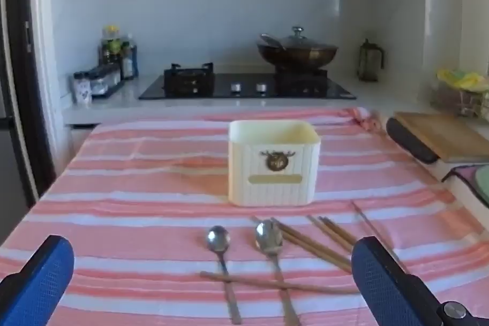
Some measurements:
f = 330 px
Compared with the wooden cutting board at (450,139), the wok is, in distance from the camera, farther.
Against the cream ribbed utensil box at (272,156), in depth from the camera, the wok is farther.
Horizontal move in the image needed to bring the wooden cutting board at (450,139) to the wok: left.
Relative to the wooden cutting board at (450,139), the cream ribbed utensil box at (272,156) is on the left in the image.
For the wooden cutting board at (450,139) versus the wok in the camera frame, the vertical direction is down.
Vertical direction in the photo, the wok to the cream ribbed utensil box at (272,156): down.
